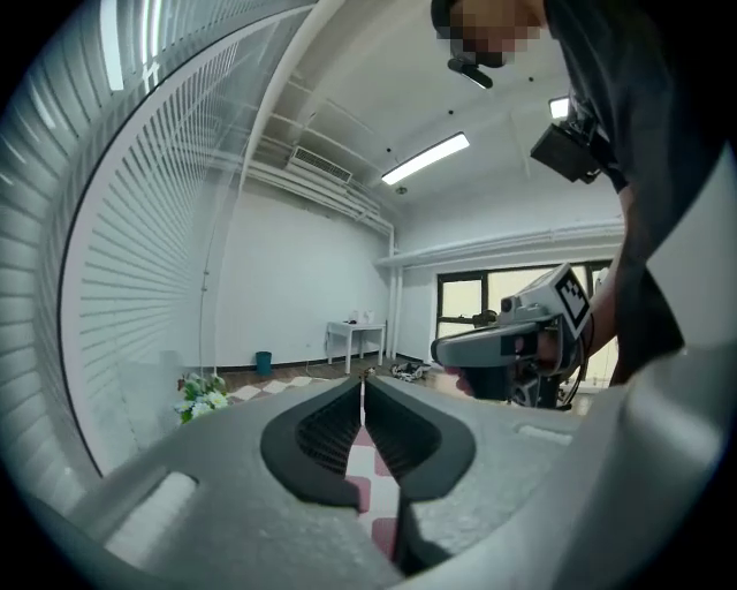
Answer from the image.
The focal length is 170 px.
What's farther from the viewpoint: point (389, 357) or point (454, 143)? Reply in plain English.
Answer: Point (389, 357) is the farther one.
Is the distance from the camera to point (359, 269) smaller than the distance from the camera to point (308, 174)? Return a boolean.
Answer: false
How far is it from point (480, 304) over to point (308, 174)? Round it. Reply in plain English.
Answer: 3.4 meters or so.
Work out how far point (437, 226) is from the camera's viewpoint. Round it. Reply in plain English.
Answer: It's about 3.1 meters away.
